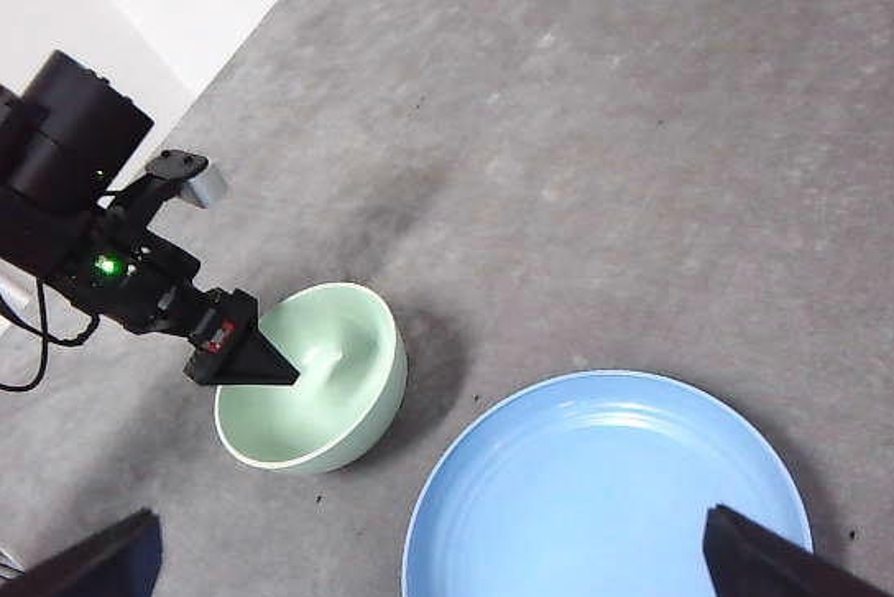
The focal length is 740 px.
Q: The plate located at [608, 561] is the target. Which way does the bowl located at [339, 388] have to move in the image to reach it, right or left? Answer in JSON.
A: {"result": "right"}
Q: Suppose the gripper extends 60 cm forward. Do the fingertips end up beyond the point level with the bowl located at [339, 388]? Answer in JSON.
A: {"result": true}
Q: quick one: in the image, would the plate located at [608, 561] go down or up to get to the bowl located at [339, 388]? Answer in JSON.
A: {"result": "up"}
